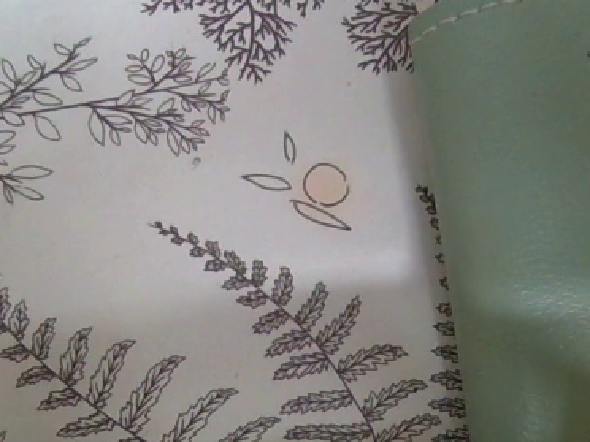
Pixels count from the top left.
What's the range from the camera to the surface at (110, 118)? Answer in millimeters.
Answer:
101 millimeters
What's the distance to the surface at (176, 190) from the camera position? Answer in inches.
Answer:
3.9 inches
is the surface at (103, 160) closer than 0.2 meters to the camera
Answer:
yes
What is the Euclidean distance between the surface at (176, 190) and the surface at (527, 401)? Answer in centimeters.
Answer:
6.2 centimeters
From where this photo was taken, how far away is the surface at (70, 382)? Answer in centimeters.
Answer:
9.3 centimeters
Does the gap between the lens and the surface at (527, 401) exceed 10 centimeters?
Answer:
no
